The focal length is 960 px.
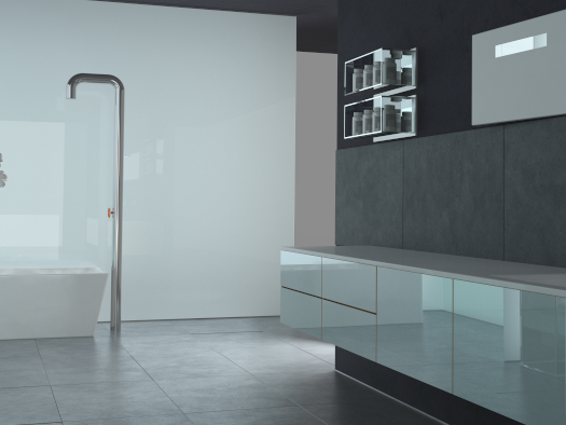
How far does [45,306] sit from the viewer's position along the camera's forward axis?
1004 cm

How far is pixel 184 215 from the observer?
1164 cm

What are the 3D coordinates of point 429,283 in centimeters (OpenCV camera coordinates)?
(72, 34, 465)

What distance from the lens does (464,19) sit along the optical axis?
232 inches

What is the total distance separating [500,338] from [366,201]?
3.49m

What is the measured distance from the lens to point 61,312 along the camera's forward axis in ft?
33.1

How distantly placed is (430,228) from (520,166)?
120 centimetres

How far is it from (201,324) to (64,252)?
1.78 metres

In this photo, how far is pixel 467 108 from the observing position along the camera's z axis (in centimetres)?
584

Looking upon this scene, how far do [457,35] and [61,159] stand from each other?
21.1ft

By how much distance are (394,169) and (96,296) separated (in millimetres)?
4449

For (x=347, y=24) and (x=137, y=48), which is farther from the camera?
(x=137, y=48)

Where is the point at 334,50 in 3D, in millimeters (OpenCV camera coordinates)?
(803, -2517, 14703)

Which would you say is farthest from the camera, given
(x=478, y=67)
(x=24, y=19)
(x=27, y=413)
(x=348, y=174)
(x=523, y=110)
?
(x=24, y=19)

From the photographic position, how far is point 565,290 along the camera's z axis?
3.53 metres

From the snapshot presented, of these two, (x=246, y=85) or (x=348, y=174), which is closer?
(x=348, y=174)

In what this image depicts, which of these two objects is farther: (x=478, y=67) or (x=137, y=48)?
(x=137, y=48)

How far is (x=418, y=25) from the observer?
653cm

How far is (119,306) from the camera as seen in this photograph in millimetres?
10685

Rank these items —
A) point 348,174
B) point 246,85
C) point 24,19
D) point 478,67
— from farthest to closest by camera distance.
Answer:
point 246,85 → point 24,19 → point 348,174 → point 478,67

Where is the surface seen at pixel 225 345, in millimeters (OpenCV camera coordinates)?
(-557, 1308, 9551)

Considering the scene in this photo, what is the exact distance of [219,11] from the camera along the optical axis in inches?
462

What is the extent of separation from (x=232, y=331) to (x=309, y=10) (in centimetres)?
405
